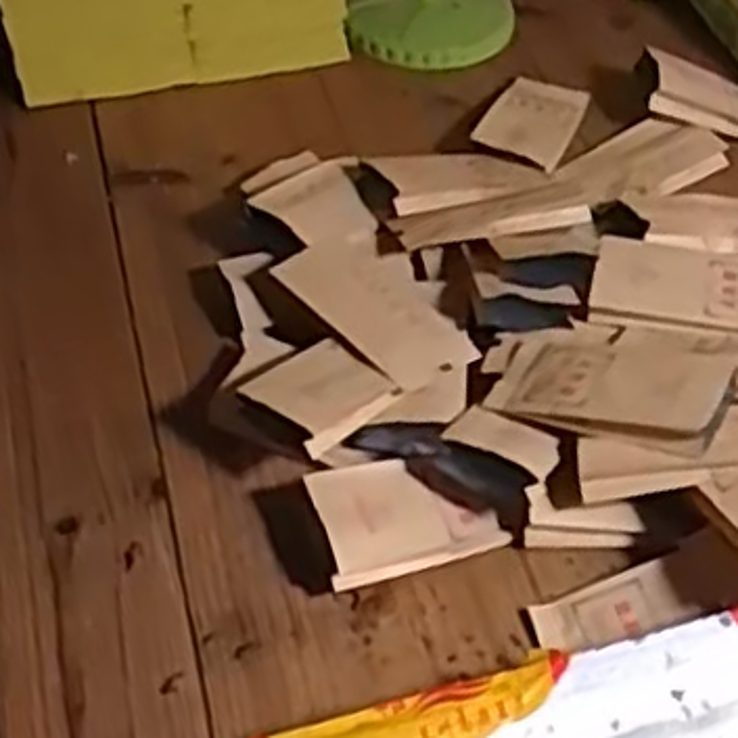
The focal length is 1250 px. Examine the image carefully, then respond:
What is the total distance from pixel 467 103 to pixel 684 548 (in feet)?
1.231

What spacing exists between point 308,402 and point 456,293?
0.420ft

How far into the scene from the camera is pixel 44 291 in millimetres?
696

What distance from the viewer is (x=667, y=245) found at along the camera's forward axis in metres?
0.674

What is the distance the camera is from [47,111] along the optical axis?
2.697ft

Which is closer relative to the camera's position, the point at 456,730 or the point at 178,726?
the point at 456,730

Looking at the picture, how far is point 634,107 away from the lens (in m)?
0.813

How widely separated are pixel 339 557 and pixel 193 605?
7.0cm

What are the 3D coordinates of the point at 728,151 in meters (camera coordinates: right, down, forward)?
(0.234, -0.141, 0.793)

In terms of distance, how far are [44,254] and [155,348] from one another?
9.7 cm

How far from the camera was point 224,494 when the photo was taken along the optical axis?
2.053 feet

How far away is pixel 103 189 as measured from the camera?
2.501 feet

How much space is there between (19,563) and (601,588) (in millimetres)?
263

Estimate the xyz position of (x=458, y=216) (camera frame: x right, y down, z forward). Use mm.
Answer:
(52, -88, 720)

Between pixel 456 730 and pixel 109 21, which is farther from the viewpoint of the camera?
pixel 109 21

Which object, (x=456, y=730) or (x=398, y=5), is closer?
(x=456, y=730)

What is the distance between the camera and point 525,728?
0.485 metres

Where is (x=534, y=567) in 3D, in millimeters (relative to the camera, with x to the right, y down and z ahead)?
(77, 92, 590)

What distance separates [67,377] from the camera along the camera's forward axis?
25.63 inches

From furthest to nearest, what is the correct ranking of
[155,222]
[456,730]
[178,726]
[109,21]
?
[109,21] → [155,222] → [178,726] → [456,730]

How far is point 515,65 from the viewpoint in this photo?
86.4cm

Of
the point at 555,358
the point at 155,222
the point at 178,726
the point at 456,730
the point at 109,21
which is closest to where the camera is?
the point at 456,730

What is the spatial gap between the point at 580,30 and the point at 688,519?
0.474 metres
